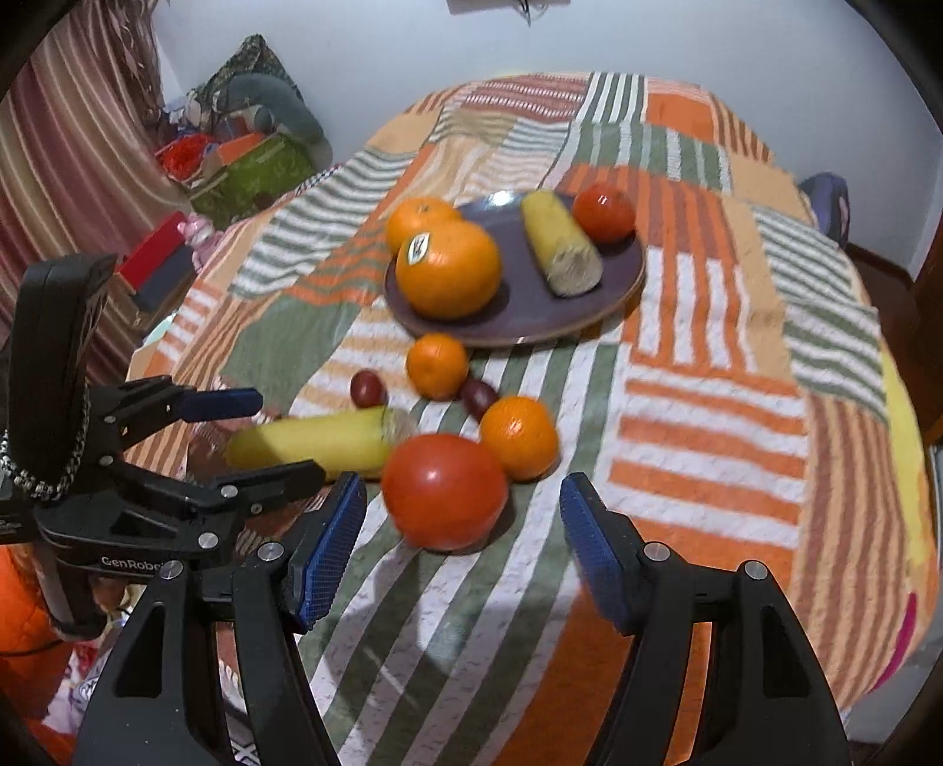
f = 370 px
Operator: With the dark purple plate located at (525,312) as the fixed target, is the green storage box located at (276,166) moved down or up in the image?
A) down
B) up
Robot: A) down
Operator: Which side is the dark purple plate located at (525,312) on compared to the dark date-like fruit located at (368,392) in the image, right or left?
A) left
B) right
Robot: B) right
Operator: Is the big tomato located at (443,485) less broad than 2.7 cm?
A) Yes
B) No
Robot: B) No
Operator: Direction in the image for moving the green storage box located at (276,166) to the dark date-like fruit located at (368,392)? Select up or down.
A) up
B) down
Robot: B) down
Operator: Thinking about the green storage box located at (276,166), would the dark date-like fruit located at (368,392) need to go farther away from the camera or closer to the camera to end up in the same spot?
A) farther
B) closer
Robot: A) farther
